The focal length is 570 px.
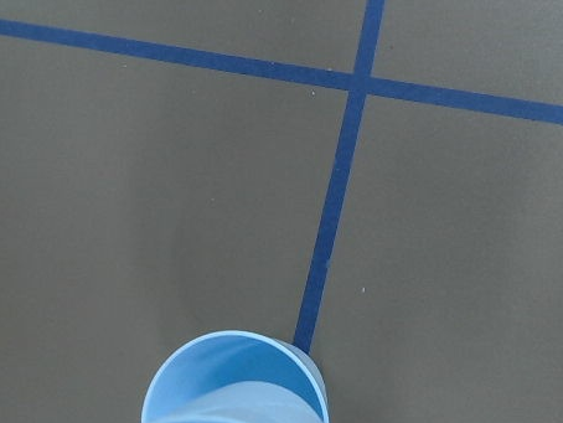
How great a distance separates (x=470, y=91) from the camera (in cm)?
31.1

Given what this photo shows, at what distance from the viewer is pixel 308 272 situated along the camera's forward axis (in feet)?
1.025

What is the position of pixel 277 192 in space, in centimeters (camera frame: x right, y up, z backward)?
(-0.2, 1.0, -32.2)

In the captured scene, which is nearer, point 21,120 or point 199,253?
point 199,253

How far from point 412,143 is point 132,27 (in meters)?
0.183

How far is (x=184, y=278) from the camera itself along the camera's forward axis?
1.064 feet

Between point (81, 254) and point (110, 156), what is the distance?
6.0 centimetres

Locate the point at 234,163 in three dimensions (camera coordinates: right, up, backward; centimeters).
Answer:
(-2.7, 2.8, -32.9)

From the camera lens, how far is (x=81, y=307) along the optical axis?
1.093ft

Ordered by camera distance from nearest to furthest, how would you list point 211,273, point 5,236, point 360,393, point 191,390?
point 191,390, point 360,393, point 211,273, point 5,236

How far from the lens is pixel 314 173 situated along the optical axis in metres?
0.319

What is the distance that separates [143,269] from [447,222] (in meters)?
0.172

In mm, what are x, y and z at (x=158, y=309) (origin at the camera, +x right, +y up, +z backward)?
(-70, -56, -325)

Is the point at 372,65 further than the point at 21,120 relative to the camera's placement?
No

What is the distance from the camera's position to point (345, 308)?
30.6 cm

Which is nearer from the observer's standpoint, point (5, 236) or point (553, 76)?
point (553, 76)

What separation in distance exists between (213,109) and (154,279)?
0.104 m

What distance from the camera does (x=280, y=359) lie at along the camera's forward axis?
0.990 ft

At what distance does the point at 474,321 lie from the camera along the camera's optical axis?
0.293 m

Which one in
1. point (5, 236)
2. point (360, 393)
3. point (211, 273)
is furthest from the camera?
point (5, 236)

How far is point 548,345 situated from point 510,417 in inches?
1.63

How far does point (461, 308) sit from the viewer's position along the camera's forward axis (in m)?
0.295

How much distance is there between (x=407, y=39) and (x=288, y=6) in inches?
2.83
